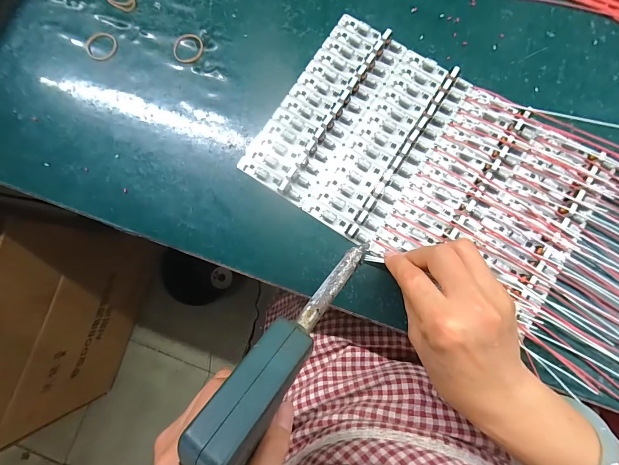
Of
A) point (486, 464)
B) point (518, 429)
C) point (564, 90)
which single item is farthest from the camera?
point (564, 90)

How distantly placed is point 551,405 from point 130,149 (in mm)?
404

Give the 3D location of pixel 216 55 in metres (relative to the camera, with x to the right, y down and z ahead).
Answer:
(-0.094, -0.181, 0.321)

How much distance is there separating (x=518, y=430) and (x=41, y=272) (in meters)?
0.762

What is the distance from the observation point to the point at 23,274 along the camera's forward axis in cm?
55.7

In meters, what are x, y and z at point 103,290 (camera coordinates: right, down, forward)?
(-0.535, 0.151, 0.817)

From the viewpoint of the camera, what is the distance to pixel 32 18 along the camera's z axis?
13.07 inches

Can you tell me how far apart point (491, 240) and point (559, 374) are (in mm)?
123

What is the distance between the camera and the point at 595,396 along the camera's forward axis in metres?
0.262

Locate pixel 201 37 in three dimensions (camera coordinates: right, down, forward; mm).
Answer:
(-111, -199, 321)

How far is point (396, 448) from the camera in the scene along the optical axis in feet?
0.905

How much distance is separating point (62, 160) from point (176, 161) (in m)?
0.114

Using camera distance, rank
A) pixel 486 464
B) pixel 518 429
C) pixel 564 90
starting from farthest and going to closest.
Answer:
pixel 564 90
pixel 486 464
pixel 518 429

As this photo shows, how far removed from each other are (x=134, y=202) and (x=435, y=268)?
0.275 meters

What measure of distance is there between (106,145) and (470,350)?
1.170ft

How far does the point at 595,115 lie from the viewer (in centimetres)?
30.0

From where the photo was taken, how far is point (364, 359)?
0.359 m

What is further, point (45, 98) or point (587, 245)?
point (45, 98)

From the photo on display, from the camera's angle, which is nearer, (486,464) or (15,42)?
(486,464)

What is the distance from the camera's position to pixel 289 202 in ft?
0.969

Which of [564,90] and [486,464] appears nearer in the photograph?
[486,464]

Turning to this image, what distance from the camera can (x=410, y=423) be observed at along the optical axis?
29.3 cm

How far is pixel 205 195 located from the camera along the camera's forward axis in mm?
301
